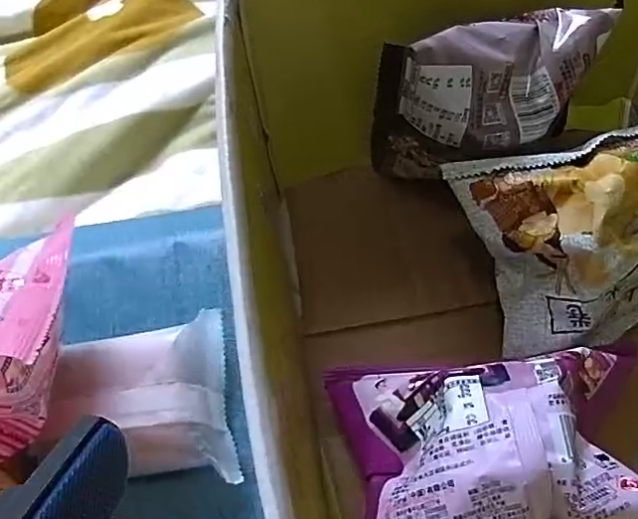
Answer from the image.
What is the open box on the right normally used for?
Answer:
It is normally used for holding and storing things.
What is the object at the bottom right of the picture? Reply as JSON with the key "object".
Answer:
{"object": "purple plastic packet with printed text"}
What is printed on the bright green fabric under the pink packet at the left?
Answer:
The fabric under the pink packet is blue, not bright green, and no print is visible on it.
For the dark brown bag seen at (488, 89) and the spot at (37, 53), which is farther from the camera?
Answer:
The spot at (37, 53) is the farther one.
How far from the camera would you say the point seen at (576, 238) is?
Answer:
The camera is 253 millimeters from the point seen at (576, 238).
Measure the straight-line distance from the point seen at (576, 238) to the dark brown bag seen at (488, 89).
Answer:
The distance is about 80 millimeters.
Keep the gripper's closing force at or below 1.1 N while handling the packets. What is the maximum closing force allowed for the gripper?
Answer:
1.1 N
